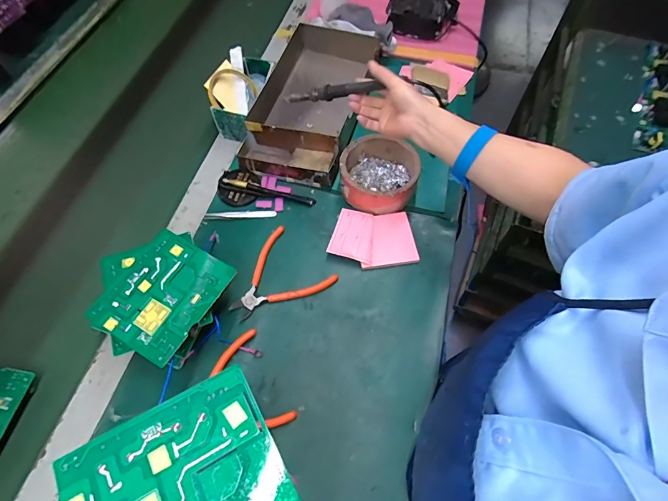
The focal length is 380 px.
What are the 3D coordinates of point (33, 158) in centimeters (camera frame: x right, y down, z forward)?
(-53.1, -16.3, 68.4)

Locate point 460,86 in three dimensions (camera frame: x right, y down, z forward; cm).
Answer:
(24.4, -31.6, 72.4)

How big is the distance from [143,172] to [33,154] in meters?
0.193

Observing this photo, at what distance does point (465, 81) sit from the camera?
729mm

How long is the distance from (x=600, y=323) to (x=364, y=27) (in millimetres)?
699

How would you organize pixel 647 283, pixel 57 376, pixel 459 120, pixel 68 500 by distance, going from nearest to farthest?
pixel 647 283, pixel 68 500, pixel 459 120, pixel 57 376

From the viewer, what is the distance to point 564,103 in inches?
30.82

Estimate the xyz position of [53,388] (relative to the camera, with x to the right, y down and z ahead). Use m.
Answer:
(-0.353, 0.174, 0.485)

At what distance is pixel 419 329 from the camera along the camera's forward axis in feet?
1.674

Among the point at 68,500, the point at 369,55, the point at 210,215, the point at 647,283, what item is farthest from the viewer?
the point at 369,55

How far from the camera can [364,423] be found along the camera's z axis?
0.456 meters

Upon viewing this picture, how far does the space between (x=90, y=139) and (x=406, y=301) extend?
0.619 meters

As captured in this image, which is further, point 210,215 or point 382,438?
point 210,215

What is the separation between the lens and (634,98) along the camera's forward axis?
2.638 ft

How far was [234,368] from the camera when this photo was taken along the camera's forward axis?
29.2 cm

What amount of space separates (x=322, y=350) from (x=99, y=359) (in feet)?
0.952

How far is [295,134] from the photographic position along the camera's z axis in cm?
60.3

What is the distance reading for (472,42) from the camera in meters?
0.769

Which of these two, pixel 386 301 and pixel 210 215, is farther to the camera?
pixel 210 215

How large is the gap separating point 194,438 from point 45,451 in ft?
1.041

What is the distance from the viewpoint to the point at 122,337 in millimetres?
422

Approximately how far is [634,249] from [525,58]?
2196mm
